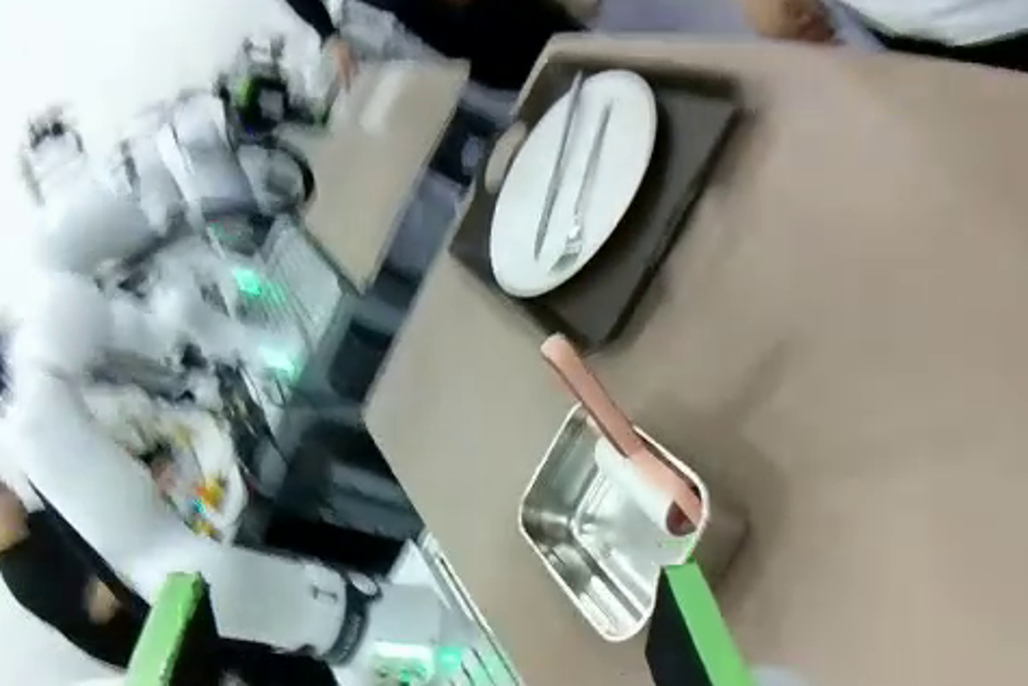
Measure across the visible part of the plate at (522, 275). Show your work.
Physical size ≈ 26.9 cm
Edges: (504, 291), (638, 76)
Size in pixels = √((638 - 504)² + (291 - 76)²) = 253 px
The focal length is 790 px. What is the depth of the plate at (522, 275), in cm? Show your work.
Depth = focal length · physical size / size in pixels = 790 · 26.9 / 253 = 84.0 cm
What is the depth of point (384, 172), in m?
1.95
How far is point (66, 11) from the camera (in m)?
4.04
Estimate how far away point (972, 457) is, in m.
0.38
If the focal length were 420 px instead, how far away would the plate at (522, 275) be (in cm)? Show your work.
Depth = focal length · physical size / size in pixels = 420 · 26.9 / 253 = 44.7 cm
